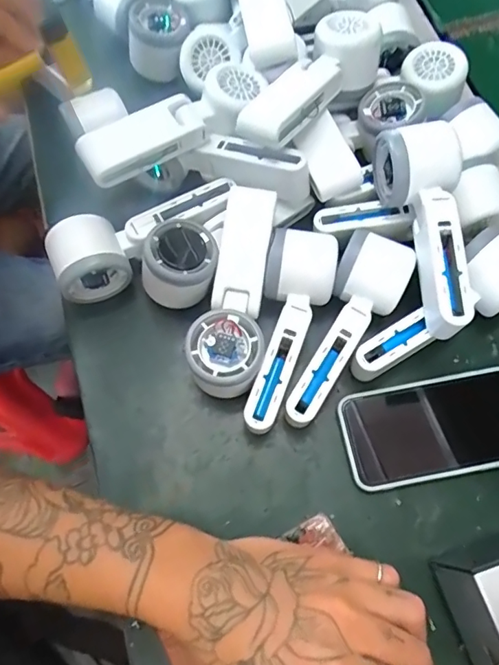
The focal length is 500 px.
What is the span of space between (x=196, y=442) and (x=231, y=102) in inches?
11.06

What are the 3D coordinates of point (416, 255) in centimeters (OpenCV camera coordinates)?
(13.2, -6.1, 39.6)

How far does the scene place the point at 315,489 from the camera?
1.264 ft

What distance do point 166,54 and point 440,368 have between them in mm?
413

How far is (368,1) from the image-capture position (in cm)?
49.6

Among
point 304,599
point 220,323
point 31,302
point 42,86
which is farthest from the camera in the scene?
point 31,302

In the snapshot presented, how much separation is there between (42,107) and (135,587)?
1.426 ft

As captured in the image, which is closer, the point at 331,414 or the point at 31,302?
the point at 331,414

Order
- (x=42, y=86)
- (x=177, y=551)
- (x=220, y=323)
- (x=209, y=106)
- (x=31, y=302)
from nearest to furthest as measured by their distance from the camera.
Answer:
(x=177, y=551) < (x=220, y=323) < (x=209, y=106) < (x=42, y=86) < (x=31, y=302)

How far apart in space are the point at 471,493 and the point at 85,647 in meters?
0.366

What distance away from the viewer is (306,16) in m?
0.498

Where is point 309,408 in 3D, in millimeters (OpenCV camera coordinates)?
(44, 55, 366)

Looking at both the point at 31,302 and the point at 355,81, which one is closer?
the point at 355,81

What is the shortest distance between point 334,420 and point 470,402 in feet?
2.198

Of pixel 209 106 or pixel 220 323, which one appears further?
pixel 209 106

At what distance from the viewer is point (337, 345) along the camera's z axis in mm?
384

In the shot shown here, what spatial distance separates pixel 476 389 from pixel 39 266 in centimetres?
79.4

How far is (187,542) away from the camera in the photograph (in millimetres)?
305

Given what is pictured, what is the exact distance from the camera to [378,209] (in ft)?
1.403

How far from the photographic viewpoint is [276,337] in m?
0.380

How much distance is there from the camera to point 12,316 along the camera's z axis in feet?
2.034

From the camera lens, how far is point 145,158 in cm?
40.3

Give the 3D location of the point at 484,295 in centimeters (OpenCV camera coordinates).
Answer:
(18.7, -3.0, 39.8)
